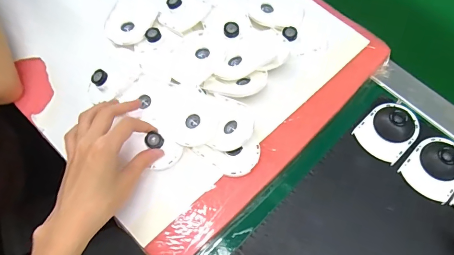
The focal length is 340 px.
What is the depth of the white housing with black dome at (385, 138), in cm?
40.5
